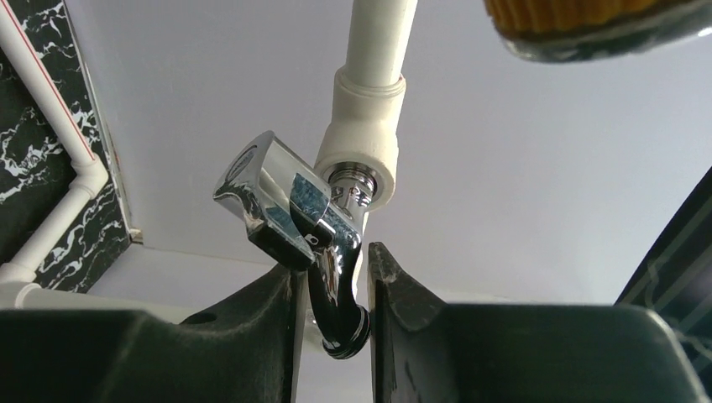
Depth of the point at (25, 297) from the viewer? Roughly 38.5 cm.
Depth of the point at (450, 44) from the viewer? Roughly 49.1 cm.
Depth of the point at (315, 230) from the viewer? Roughly 10.7 cm.
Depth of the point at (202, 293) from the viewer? Roughly 65.5 cm.
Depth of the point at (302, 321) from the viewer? Roughly 12.1 cm.
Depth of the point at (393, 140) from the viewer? Roughly 16.9 cm.
